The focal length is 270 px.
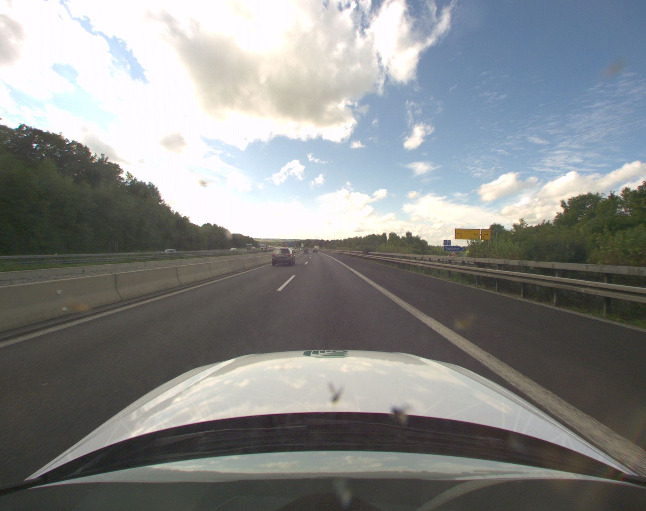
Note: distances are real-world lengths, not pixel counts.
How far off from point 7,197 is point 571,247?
53.1 metres

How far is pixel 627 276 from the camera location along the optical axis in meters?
6.36

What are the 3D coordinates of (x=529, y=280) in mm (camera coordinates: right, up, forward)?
(6545, -774, 8678)

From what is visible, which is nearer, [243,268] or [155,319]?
[155,319]

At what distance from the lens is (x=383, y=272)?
57.9ft

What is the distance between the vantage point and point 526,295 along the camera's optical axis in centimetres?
939

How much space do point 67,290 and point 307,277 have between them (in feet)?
31.5

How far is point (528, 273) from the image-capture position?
8.83m

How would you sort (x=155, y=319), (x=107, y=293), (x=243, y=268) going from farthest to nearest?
(x=243, y=268)
(x=107, y=293)
(x=155, y=319)

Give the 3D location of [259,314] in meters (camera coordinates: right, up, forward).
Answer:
(-1.51, -1.37, 6.44)

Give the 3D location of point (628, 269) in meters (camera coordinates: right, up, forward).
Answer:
(6.70, -0.29, 6.01)

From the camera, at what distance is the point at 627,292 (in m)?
5.88

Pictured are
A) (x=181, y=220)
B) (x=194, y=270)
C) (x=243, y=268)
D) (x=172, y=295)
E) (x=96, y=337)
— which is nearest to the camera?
(x=96, y=337)

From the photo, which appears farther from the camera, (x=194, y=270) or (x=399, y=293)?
(x=194, y=270)

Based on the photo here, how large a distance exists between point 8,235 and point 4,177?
23.1 feet

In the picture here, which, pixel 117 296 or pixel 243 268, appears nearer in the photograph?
pixel 117 296

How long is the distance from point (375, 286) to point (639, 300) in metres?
7.00

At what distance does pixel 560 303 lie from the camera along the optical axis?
8790 millimetres

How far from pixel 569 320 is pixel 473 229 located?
65.3 m

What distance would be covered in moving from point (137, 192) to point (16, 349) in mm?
80501

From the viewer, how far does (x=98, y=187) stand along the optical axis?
178 ft

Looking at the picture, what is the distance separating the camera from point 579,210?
4950 centimetres

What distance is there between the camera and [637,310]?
6.21 meters
